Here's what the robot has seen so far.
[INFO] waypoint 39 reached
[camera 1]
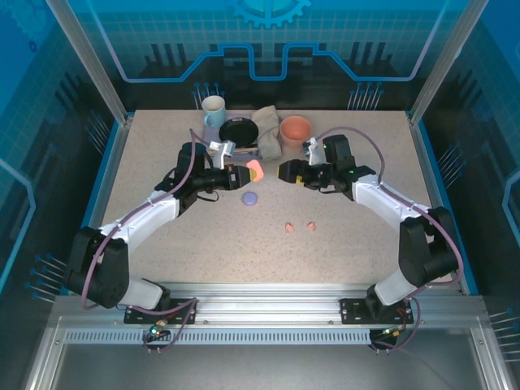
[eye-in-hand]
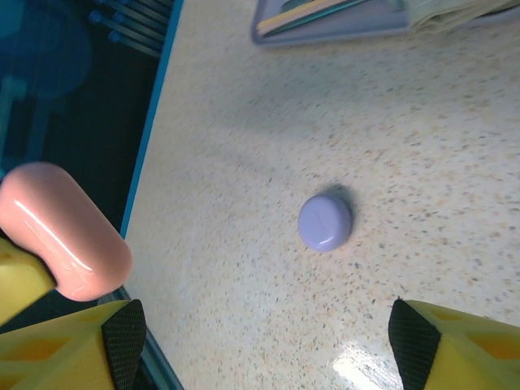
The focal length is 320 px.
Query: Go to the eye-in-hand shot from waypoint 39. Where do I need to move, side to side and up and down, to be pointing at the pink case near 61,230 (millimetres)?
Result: 74 mm to the left and 11 mm up.
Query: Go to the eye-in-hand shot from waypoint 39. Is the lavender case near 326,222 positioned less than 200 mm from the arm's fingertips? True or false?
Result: True.
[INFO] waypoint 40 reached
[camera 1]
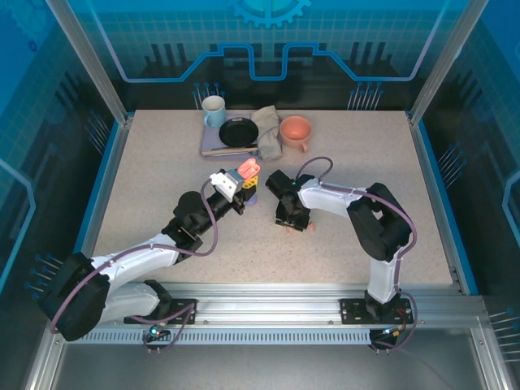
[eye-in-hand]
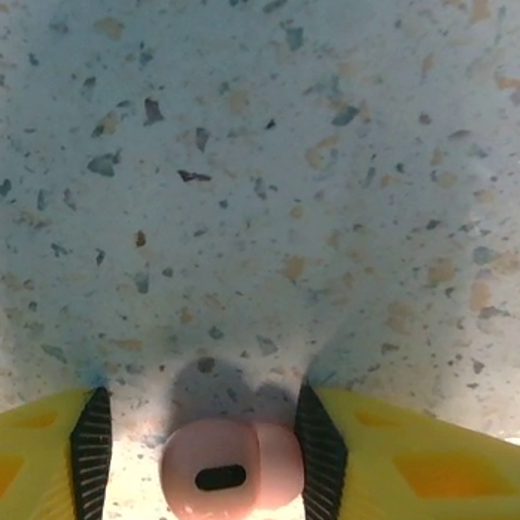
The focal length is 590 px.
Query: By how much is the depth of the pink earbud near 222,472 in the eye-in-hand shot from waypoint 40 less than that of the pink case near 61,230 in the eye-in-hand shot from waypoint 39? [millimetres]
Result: 32 mm.
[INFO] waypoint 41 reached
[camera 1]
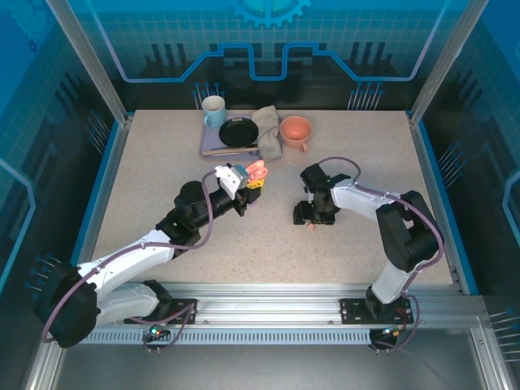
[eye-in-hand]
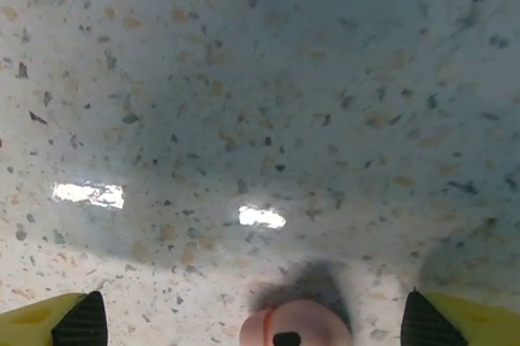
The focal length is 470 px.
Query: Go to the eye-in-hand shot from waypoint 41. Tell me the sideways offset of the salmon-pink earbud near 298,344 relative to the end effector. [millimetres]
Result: 9 mm to the right.
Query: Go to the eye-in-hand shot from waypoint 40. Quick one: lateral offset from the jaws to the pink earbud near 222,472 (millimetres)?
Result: 3 mm to the right.
